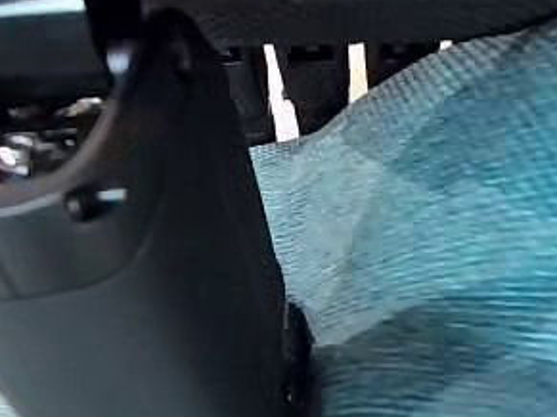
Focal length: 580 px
Q1. Give the 3D distance separating the surface at (228,125) and the surface at (448,67).
a: 42 millimeters
b: 156 millimeters
c: 302 millimeters
d: 80 millimeters
A1. a

Q2. camera distance: the surface at (448,67) less than the surface at (67,412)?
a: Yes
b: No
A2. b

Q3. At what distance from the camera does the surface at (448,88) appear?
a: 125 millimeters
b: 86 millimeters
A3. b

Q4. Give the depth of the surface at (228,125) relative to the camera.
a: 65 millimeters
b: 39 millimeters
A4. a

